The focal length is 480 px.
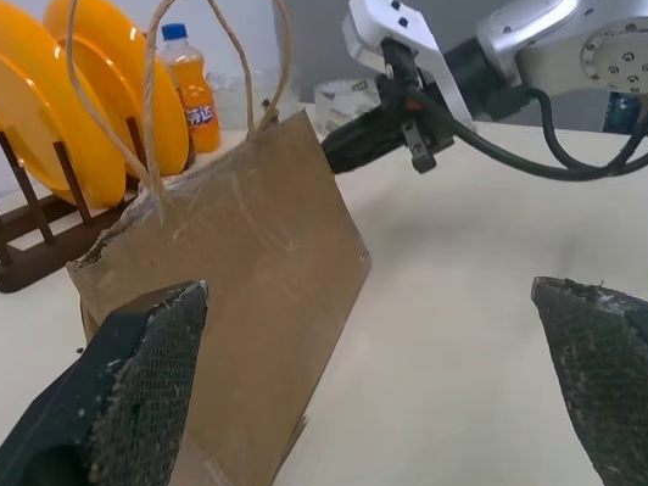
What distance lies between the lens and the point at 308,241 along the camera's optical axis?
11.37 inches

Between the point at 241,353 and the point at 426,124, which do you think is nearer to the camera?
the point at 241,353

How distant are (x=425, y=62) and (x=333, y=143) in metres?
0.083

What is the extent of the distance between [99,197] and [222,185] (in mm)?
248

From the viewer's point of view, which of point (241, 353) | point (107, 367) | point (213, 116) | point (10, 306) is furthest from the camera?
point (213, 116)

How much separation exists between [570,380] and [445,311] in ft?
0.745

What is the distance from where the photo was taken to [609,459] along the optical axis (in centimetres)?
7.4

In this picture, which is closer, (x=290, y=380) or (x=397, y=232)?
(x=290, y=380)

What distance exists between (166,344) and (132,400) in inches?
0.56

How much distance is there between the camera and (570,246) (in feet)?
1.171

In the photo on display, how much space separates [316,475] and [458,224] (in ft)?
0.808

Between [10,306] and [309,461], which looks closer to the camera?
[309,461]

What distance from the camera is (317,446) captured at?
23.4 centimetres

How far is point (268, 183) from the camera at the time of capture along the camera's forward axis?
0.865 ft

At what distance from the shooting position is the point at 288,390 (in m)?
0.242

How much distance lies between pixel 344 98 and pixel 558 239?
1.134 ft

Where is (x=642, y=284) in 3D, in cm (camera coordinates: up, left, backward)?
(-2.8, -21.1, -31.2)

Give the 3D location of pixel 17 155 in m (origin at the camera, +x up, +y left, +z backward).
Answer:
(0.081, 0.283, -0.450)

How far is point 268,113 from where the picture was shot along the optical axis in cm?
26.8

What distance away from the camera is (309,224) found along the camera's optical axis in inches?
11.54

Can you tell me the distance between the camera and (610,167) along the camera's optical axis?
281mm

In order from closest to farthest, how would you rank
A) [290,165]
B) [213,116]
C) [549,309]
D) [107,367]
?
1. [107,367]
2. [549,309]
3. [290,165]
4. [213,116]

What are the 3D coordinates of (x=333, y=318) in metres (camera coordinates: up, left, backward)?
(-0.047, -0.006, -0.296)
